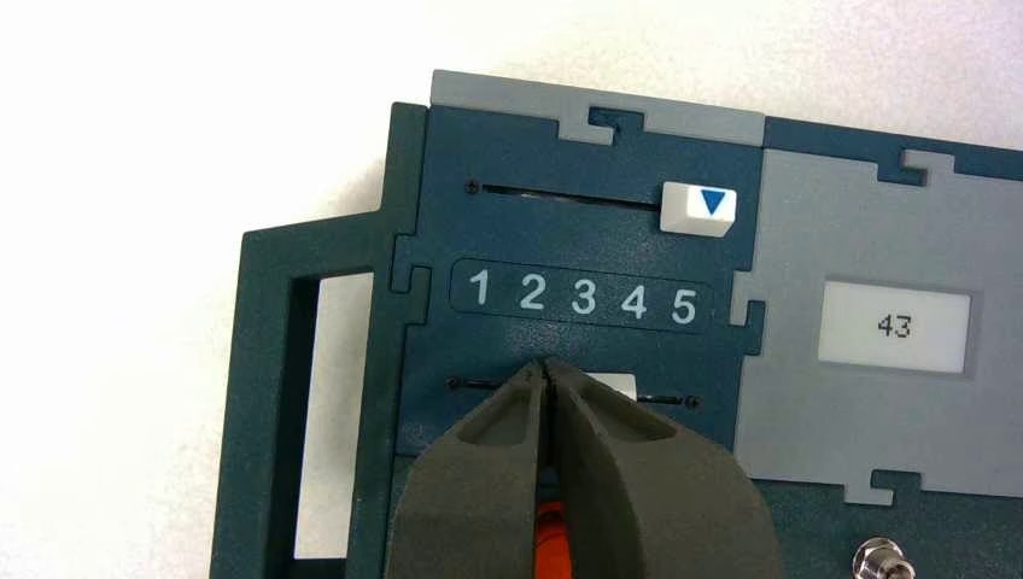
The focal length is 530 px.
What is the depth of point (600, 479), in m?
0.09
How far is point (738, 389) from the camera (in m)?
0.15
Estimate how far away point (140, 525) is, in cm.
22.4
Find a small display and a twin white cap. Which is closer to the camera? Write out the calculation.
Small display: pixel (895, 327), depth ≈ 16.0 cm
Twin white cap: pixel (697, 209), depth ≈ 13.7 cm
Compare the depths: 13.7 < 16.0
Closer to the camera: twin white cap
